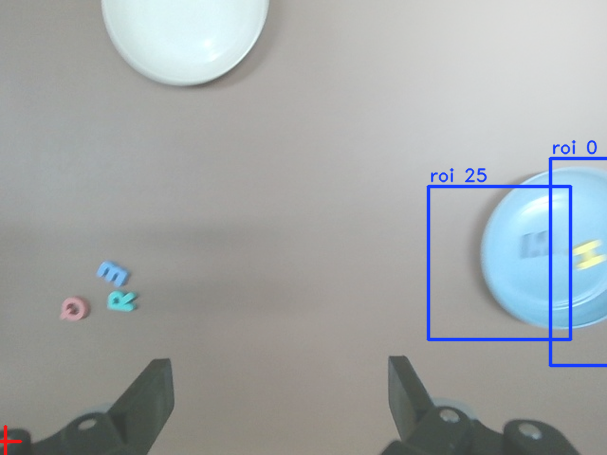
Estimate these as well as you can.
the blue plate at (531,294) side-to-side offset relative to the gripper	right 300 mm
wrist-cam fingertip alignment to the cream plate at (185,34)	left 135 mm; up 266 mm
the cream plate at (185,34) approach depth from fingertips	322 mm
